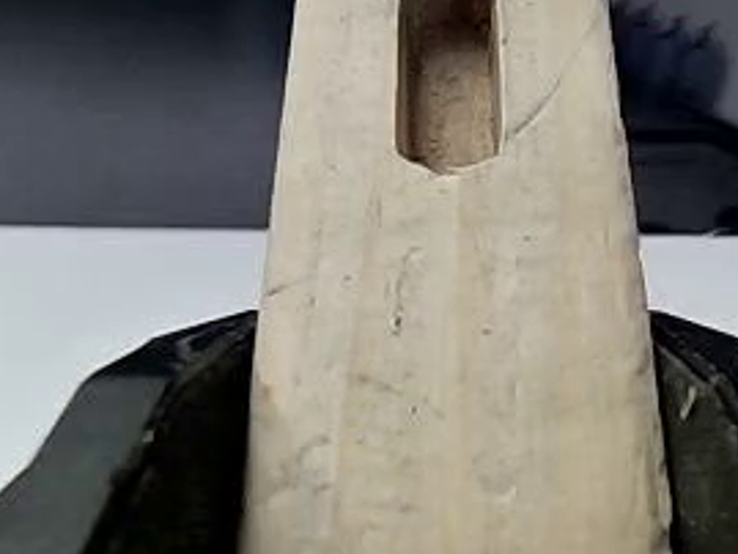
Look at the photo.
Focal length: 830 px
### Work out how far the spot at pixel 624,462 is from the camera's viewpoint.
72 mm

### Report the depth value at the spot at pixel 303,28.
99 mm

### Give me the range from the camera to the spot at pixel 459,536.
72 mm

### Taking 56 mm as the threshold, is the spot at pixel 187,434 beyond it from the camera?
yes

